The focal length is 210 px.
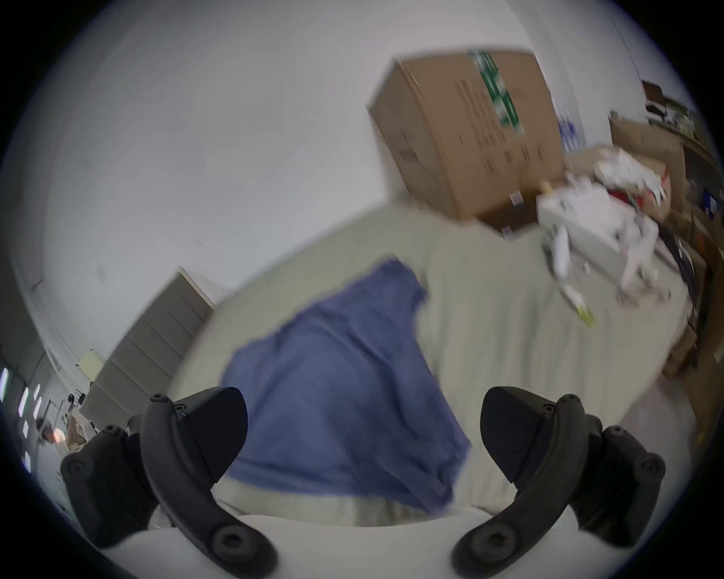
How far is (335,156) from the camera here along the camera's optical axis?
3.116 feet

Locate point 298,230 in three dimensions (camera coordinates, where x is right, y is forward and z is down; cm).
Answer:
(-36.1, 114.8, -33.4)

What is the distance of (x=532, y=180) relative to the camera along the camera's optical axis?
1.630 feet

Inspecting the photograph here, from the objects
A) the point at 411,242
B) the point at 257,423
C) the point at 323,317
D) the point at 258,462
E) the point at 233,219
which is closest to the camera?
the point at 258,462

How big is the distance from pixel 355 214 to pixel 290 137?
21.55 inches

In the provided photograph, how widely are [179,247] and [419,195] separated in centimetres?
150.7

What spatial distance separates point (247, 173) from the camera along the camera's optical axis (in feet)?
3.041

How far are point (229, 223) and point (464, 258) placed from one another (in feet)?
4.003

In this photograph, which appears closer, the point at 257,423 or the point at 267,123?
the point at 257,423

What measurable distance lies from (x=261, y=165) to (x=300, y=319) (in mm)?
886

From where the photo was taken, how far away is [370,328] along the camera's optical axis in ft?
1.412

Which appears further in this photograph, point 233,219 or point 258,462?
point 233,219

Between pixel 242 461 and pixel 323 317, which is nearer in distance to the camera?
pixel 242 461

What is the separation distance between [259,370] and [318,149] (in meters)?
1.015

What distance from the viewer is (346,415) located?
316mm

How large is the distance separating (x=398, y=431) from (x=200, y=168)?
4.686 ft

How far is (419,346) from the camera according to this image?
356 millimetres

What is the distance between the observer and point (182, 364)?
851 millimetres

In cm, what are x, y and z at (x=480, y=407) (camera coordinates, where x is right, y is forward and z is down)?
(16.2, 23.4, 16.0)

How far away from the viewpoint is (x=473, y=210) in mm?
565

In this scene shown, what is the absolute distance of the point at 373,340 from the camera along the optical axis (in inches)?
15.96

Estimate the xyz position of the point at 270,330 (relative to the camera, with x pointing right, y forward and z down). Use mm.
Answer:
(-292, 640, 129)

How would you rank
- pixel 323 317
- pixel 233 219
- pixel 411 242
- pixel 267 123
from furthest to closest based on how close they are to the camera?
pixel 233 219
pixel 267 123
pixel 411 242
pixel 323 317
